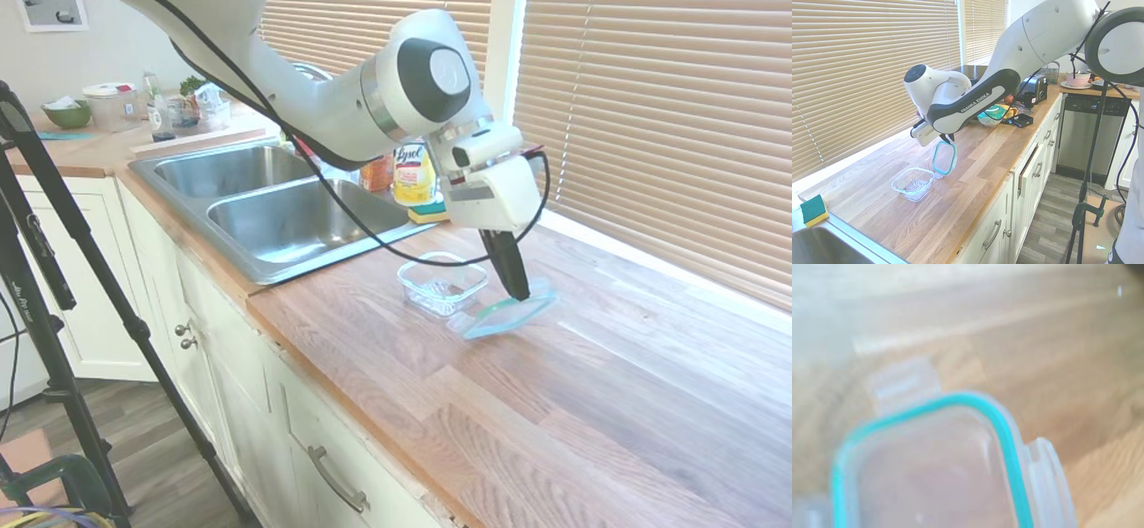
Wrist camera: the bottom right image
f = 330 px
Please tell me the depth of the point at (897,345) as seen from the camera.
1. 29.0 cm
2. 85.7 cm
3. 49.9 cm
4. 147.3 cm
1. 29.0 cm
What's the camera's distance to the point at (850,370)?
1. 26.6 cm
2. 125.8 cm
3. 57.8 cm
1. 26.6 cm
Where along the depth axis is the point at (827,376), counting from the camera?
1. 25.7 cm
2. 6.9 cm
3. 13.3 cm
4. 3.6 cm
1. 25.7 cm
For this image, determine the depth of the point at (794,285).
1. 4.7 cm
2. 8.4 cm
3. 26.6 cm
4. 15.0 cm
3. 26.6 cm
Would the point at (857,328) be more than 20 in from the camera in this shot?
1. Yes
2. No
2. No
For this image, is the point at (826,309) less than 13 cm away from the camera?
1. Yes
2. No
2. No
